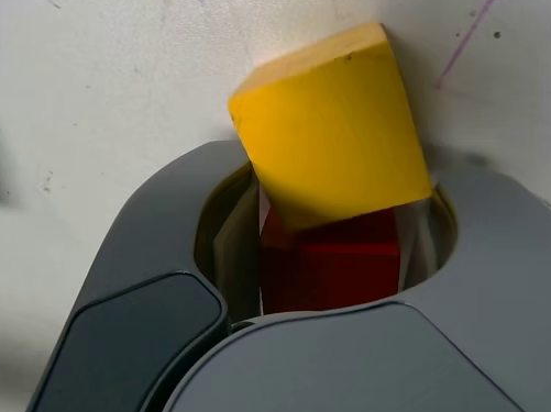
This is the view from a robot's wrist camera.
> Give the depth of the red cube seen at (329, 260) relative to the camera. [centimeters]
11.4 centimeters, roughly.
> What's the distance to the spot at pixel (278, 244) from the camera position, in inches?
It's about 4.5 inches away.
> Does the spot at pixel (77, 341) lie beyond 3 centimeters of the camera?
Yes
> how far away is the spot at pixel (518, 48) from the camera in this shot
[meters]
Somewhere near 0.123 meters.
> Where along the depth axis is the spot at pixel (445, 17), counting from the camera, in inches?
Close to 4.8 inches.
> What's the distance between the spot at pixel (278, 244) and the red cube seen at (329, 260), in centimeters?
Around 1.4 centimeters.
